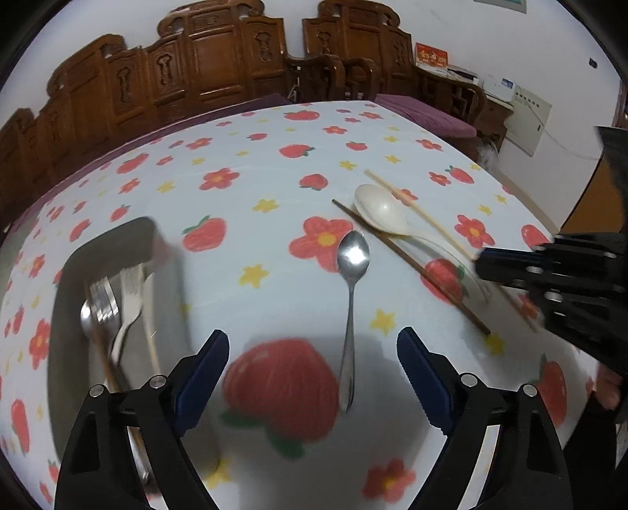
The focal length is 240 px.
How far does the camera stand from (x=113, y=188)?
0.311 meters

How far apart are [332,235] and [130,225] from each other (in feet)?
0.628

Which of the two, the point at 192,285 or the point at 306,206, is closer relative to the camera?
the point at 192,285

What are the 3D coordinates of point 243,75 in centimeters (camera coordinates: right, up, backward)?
(-33.2, 90.6, -84.4)

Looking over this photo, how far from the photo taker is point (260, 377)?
0.150 meters

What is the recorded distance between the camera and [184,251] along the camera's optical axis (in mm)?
217

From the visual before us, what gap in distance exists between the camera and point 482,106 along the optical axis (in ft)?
2.430

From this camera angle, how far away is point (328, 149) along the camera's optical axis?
344mm

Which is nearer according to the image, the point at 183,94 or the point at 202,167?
the point at 202,167

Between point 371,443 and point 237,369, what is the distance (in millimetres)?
104

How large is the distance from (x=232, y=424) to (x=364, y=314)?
0.126m

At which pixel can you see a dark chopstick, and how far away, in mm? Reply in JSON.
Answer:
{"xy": [414, 265], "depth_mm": 207}

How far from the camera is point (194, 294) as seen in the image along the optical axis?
0.188m

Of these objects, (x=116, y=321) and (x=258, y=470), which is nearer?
(x=258, y=470)

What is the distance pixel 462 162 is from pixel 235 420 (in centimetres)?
49.7

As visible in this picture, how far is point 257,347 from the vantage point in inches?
6.42

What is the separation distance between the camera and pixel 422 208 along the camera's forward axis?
0.261 metres

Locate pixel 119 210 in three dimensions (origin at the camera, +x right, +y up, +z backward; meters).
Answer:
(-0.290, 0.085, -0.267)
